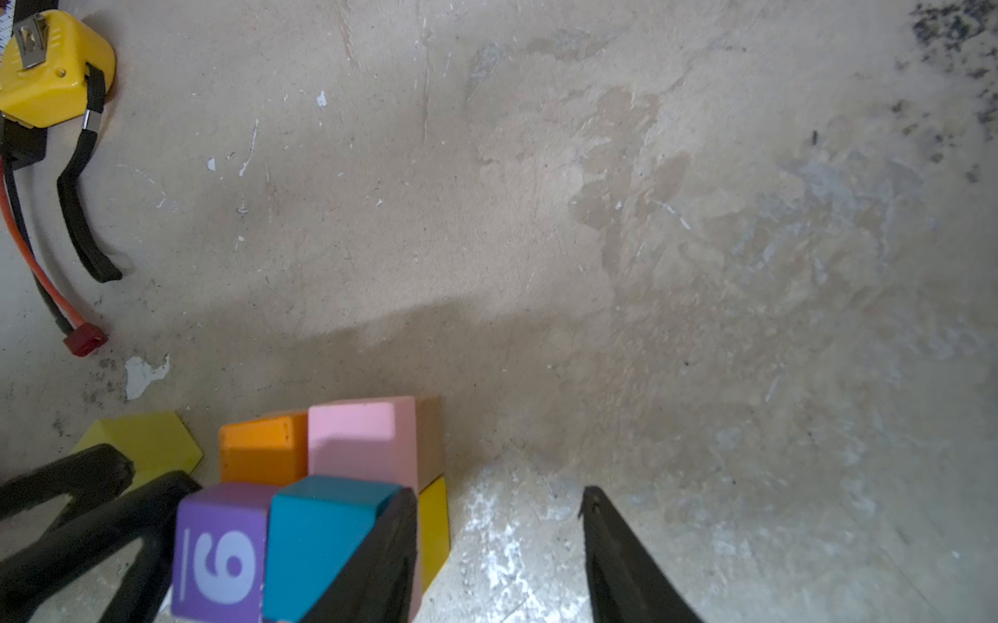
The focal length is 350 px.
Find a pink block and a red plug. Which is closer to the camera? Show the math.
Pink block: pixel (362, 433), depth ≈ 10.4 cm
Red plug: pixel (88, 338), depth ≈ 18.3 cm
Depths: 10.4 < 18.3
Closer: pink block
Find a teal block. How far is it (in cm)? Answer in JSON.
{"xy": [324, 511], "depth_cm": 8.8}
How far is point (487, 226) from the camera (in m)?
0.153
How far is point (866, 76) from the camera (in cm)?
12.9
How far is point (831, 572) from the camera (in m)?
0.113
